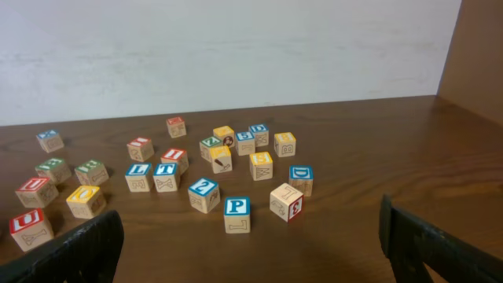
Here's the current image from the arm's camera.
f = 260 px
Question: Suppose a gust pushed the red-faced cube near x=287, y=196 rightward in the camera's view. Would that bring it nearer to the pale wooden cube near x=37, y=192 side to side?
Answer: No

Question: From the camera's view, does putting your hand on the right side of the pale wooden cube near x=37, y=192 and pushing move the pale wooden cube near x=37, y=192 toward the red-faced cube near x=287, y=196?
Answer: No

